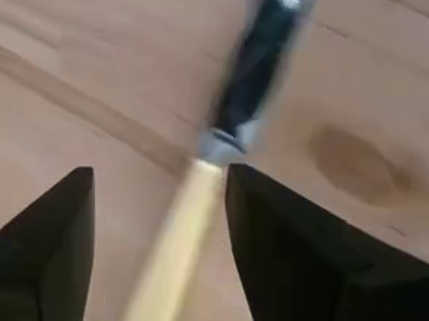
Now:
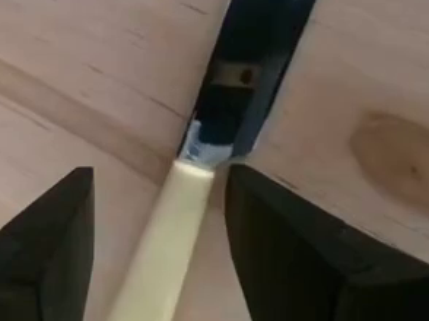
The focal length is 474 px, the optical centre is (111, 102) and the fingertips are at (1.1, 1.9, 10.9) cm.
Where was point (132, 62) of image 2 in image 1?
[166, 90]
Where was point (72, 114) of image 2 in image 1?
[119, 125]
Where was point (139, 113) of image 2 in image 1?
[167, 125]
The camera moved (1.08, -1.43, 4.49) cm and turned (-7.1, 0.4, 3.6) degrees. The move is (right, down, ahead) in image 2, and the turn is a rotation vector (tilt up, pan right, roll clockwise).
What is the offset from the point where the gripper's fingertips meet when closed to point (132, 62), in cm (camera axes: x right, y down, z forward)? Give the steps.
In image 1: (166, 90)
Lens distortion: small
Without the rotation = (166, 90) rotated by (7.1, -0.4, -3.6) degrees = (161, 27)
Shift in y = 27 − 62 = -35 px
Pixels from centre = 27 − 102 = -75 px
Depth = (focal length × move down − pixels from centre × move ahead) ÷ shift = (474 × (-1.43) − (-75) × 4.49) ÷ (-35) = (-677.82 − (-336.75)) ÷ (-35) = -341.07 ÷ (-35) = 9.7 cm
Right of the camera = (x − centre x) × depth ÷ focal length = (132 − 111) × 9.7 ÷ 474 = 0.4 cm
Down from the camera = (y − centre y) × depth ÷ focal length = (62 − 102) × 9.7 ÷ 474 = -0.8 cm
From the fingertips = (right, down, depth) − fingertips = (0.4, -0.8, 9.7) − (1.1, 1.9, 10.9) = (-0.7, -2.7, -1.2) cm
Between the fingers? no
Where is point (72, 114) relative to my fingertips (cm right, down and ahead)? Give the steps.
In image 1: (119, 125)
Lens distortion: small
Without the rotation = (119, 125) rotated by (7.1, -0.4, -3.6) degrees = (115, 66)
Shift in y = 66 − 114 = -48 px
Pixels from centre = 66 − 102 = -36 px
Depth = (focal length × move down − pixels from centre × move ahead) ÷ shift = (474 × (-1.43) − (-36) × 4.49) ÷ (-48) = (-677.82 − (-161.64)) ÷ (-48) = -516.18 ÷ (-48) = 10.8 cm
Right of the camera = (x − centre x) × depth ÷ focal length = (72 − 111) × 10.8 ÷ 474 = -0.9 cm
Down from the camera = (y − centre y) × depth ÷ focal length = (114 − 102) × 10.8 ÷ 474 = 0.3 cm
From the fingertips = (right, down, depth) − fingertips = (-0.9, 0.3, 10.8) − (1.1, 1.9, 10.9) = (-2.0, -1.6, -0.1) cm
Between the fingers? maybe
